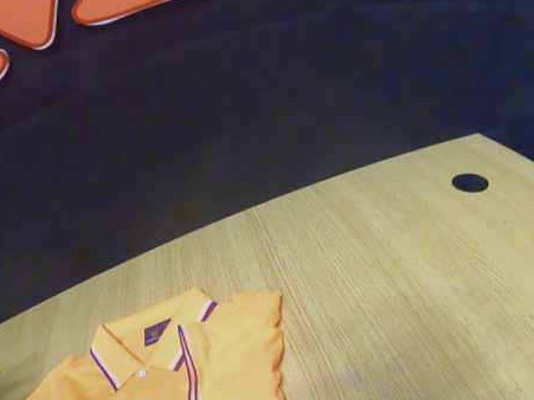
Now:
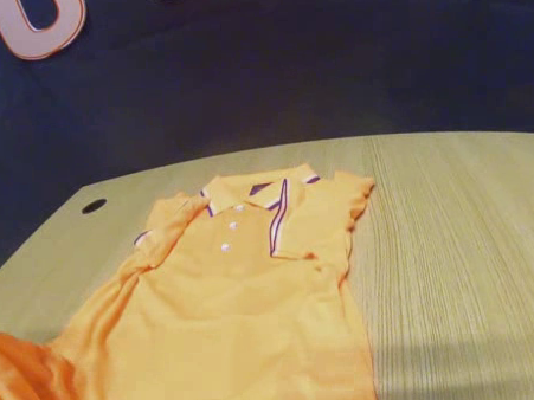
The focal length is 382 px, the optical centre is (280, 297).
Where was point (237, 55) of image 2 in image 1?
[64, 159]
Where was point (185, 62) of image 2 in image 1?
[9, 183]
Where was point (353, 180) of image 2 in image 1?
[257, 304]
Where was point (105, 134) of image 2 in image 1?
out of view
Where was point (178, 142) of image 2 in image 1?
[38, 272]
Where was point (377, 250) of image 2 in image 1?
out of view
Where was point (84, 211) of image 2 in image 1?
out of view
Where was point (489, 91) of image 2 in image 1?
[373, 120]
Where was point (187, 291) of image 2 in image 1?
out of view
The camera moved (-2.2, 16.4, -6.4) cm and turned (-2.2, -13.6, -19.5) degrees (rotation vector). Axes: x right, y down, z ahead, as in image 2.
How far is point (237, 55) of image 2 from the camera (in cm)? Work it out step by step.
Match in image 1: (64, 159)
Lens distortion: too large to triangulate
Estimated depth ≈ 49.2 cm
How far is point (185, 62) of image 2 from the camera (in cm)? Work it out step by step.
Match in image 1: (9, 183)
Lens distortion: too large to triangulate
Estimated depth ≈ 50.7 cm
